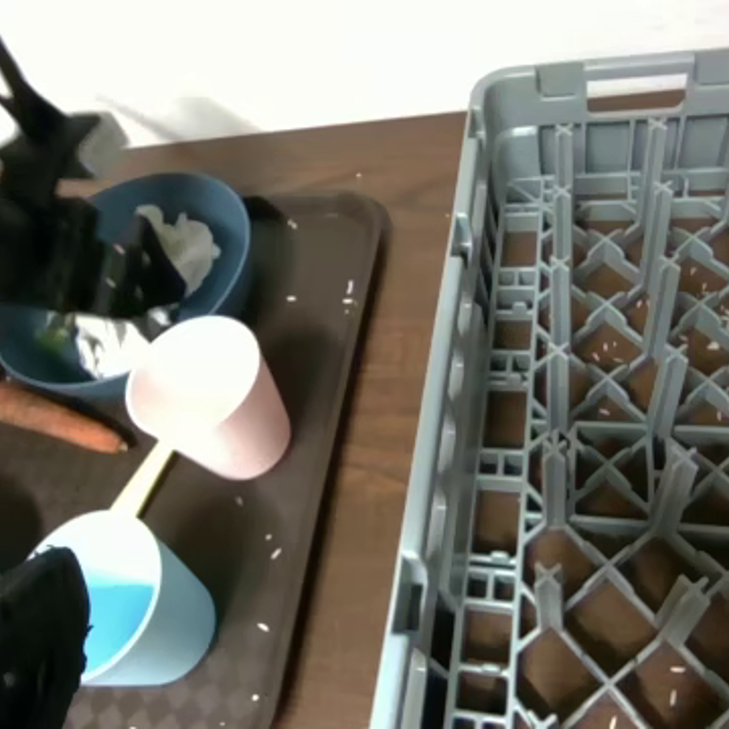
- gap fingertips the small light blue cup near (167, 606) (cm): 24.1
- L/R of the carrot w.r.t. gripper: left
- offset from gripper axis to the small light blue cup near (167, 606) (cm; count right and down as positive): (-10.6, 15.5)
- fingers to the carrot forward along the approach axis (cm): 32.5
